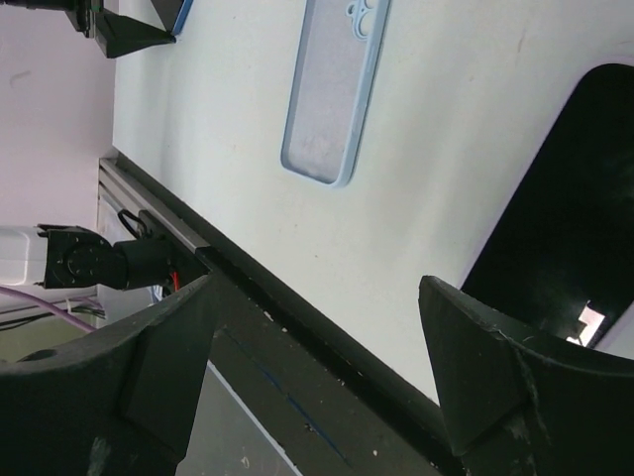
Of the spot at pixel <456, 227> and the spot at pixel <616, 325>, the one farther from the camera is the spot at pixel <456, 227>.
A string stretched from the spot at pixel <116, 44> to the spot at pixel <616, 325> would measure 0.511 m.
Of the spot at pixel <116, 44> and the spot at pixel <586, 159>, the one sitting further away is the spot at pixel <116, 44>.
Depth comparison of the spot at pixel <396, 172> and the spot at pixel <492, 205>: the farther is the spot at pixel <396, 172>.
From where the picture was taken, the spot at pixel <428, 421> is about 0.272 m away.
